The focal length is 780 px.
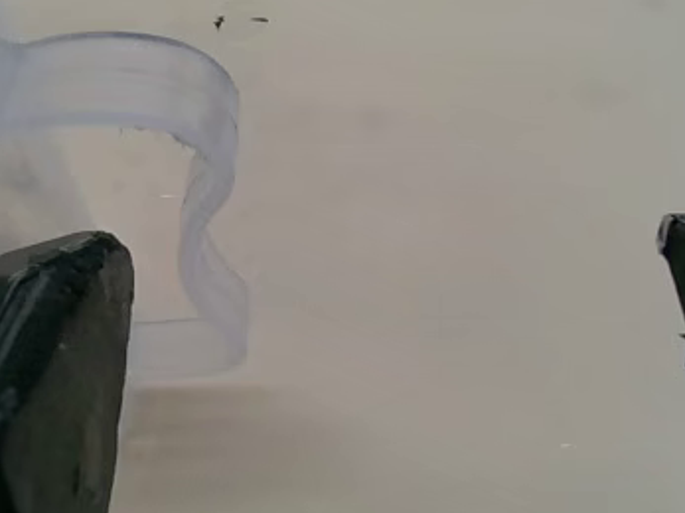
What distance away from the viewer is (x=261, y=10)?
0.220 metres

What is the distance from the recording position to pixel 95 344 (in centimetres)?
7.7

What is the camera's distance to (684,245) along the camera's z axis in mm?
98

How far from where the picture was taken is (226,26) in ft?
0.698

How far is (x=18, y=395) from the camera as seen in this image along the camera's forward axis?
0.195 ft

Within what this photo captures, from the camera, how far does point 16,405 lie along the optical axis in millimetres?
59

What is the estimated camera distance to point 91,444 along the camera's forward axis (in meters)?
0.076
